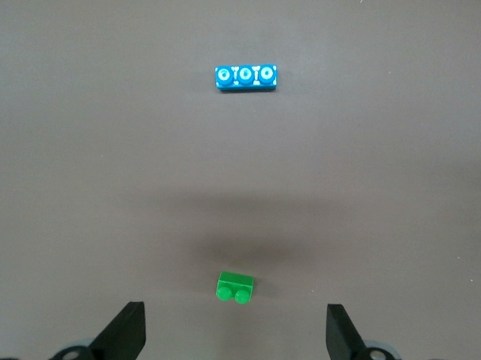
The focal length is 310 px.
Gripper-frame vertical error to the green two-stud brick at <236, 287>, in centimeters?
The TCP, moving up or down in the gripper's frame to center on the green two-stud brick at <236, 287>, needs to go 13.8 cm down.
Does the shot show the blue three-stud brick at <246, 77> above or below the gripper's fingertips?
The blue three-stud brick at <246, 77> appears above the gripper's fingertips in the shot.
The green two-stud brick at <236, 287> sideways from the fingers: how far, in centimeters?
2.5 cm left, approximately.
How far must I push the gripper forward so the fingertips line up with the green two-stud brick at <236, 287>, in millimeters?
373 mm along the approach axis.
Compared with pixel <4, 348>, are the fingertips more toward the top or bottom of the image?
The fingertips are nearer the top of the image than pixel <4, 348>.
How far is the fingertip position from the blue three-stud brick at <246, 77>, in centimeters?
About 37.9 cm from the blue three-stud brick at <246, 77>.
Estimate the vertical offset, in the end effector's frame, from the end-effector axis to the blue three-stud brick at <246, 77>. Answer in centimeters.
The TCP, moving up or down in the end effector's frame to center on the blue three-stud brick at <246, 77>, needs to go 21.0 cm up.
